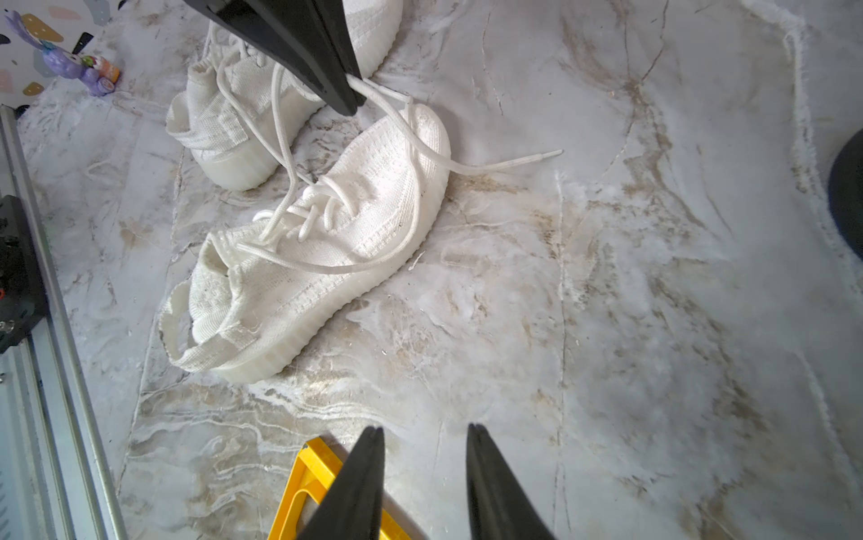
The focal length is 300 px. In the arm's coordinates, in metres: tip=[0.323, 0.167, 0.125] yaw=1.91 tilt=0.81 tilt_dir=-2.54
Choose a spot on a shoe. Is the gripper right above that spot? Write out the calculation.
Shoe: at (277, 272)
Spot straight below the gripper: (469, 406)
Offset right in the picture ≈ -0.114 m
Offset up in the picture ≈ 0.074 m
Picture right, in the arm's axes = (cos(yaw), sin(yaw)) = (cos(1.91), sin(1.91)) = (-0.333, 0.943)
Picture up, in the arm's axes = (-sin(yaw), cos(yaw)) = (-0.943, -0.333)
Move = offset right · picture right + offset up · picture up = -0.114 · (-0.333, 0.943) + 0.074 · (-0.943, -0.333) = (-0.032, -0.132) m
Goal = tip + move = (0.323, 0.167) + (-0.032, -0.132) = (0.291, 0.035) m
Length of the move = √((-0.032)² + (-0.132)²) = 0.136 m
Lined up (within 0.02 m)? 0.136 ≥ 0.02, so no
